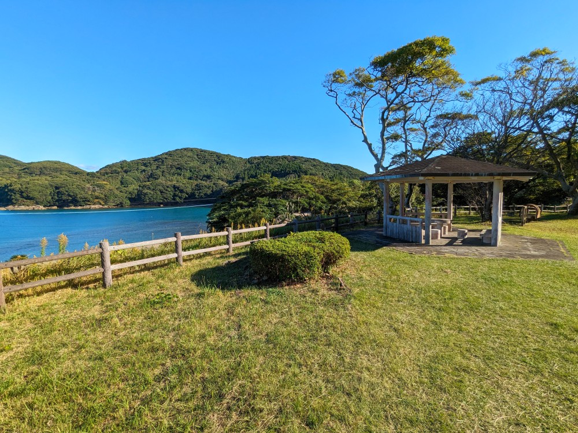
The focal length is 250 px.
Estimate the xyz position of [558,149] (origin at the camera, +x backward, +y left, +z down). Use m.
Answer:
(-18.69, -20.47, -5.07)

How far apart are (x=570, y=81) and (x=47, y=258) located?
26.1m

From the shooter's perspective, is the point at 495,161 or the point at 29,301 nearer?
the point at 29,301

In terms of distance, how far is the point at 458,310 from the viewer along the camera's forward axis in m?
4.00

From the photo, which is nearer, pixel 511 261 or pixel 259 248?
pixel 259 248

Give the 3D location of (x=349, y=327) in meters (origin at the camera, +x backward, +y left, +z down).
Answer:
(-3.56, -0.88, 1.61)

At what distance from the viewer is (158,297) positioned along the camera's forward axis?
4578 millimetres

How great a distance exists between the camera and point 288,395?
2402 millimetres

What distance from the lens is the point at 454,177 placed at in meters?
8.62

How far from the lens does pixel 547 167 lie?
20.6 m

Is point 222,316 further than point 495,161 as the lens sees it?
No

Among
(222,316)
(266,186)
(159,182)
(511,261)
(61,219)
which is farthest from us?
(159,182)

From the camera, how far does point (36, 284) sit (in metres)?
4.50

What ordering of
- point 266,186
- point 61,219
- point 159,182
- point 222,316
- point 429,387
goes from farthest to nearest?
1. point 159,182
2. point 61,219
3. point 266,186
4. point 222,316
5. point 429,387

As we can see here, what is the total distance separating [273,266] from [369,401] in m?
3.08

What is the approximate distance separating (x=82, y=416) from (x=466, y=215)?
2448 cm

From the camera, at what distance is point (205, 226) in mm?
32062

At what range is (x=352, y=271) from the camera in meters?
5.89

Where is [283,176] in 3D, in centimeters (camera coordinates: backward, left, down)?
(-6275, 140, -1009)

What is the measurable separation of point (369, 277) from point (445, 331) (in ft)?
6.92

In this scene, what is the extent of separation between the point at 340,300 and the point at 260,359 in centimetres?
197

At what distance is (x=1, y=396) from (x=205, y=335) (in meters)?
1.98

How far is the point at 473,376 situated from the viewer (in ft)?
8.41
